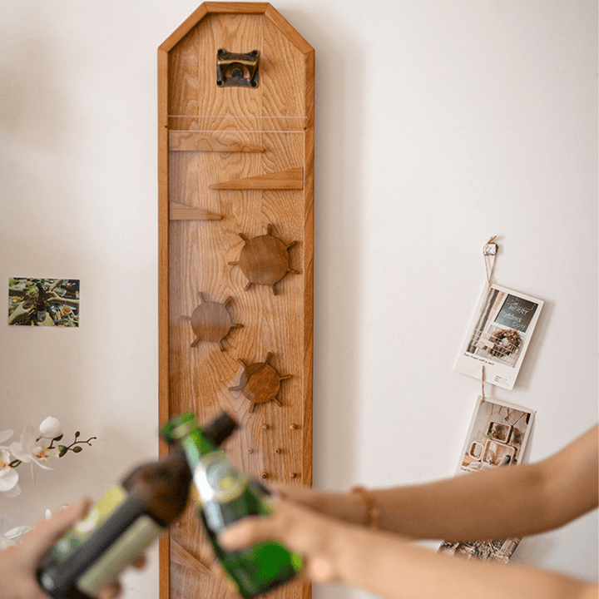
Find which of the metal bottle opener hardware at [237, 69] and the gold bracelet at [368, 505] lies farther from the camera.
Answer: The metal bottle opener hardware
How wide is the metal bottle opener hardware at [237, 69], so I know how far to open the claw? Answer in m.
Answer: Roughly 0.068 meters
Calculate the distance from the gold bracelet at [368, 505] to the metal bottle opener hardware at [237, 69]. Answer in m.
Answer: Roughly 0.740 meters
